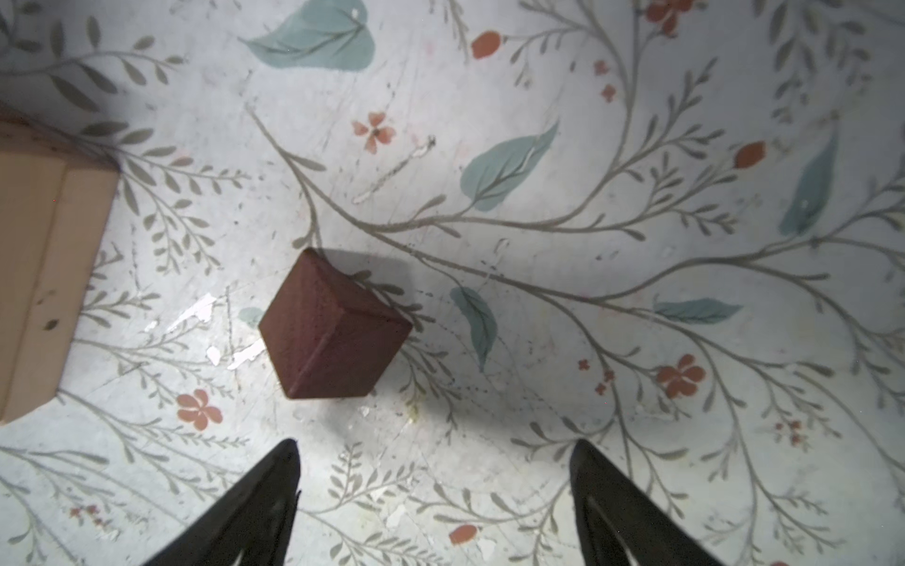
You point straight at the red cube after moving 2.5cm to the left and 3.8cm up.
